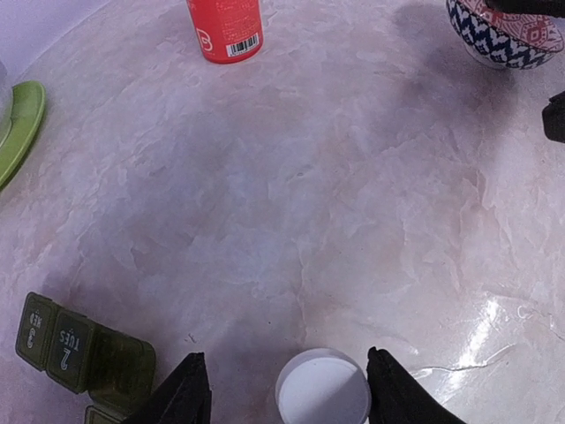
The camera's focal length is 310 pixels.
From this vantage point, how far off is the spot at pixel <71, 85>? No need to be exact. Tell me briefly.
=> 24 cm or so.
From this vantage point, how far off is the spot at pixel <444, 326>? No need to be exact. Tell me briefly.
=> 14 cm or so.
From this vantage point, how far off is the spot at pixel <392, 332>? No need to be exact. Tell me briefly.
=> 14 cm or so.
